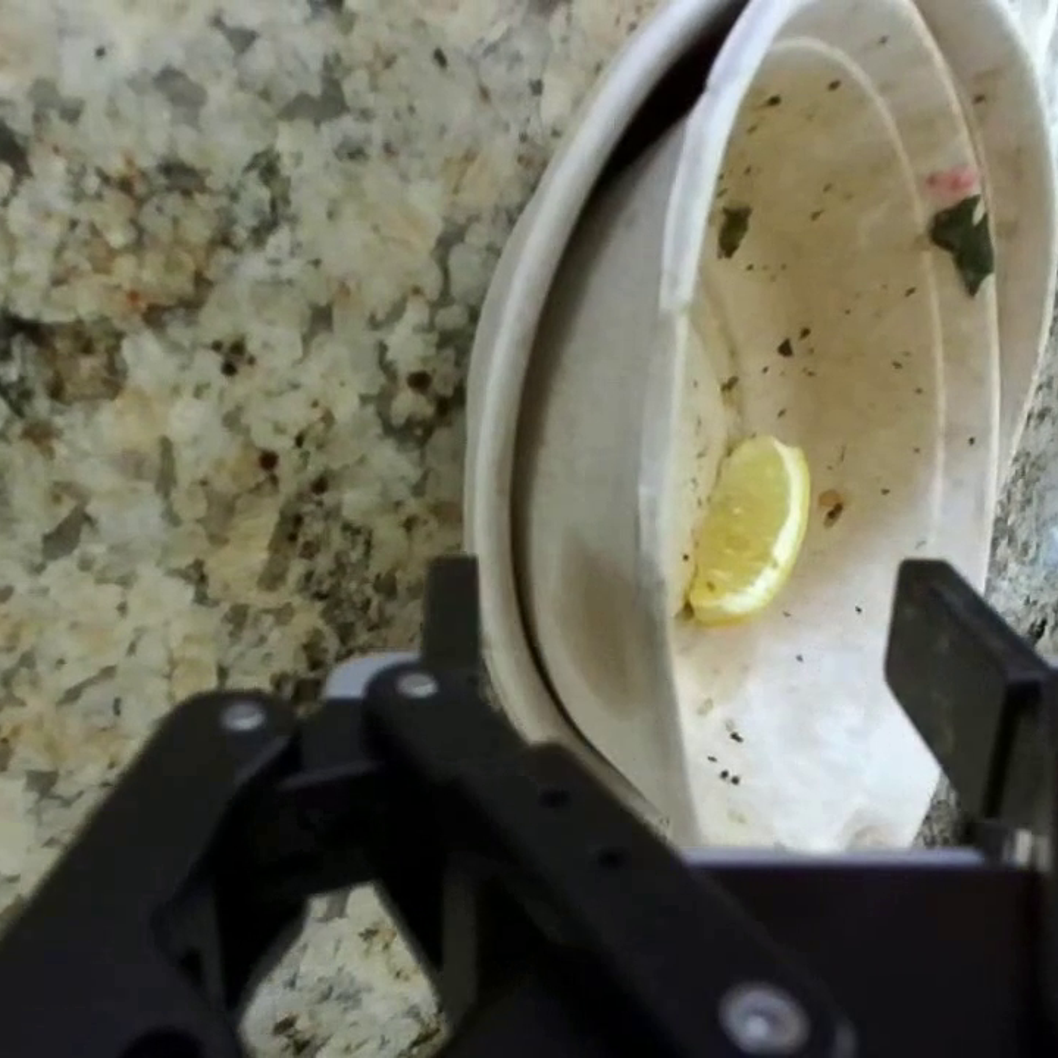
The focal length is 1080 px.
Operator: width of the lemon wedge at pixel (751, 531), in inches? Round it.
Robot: 1in
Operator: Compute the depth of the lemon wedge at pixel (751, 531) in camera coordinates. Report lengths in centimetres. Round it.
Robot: 31cm
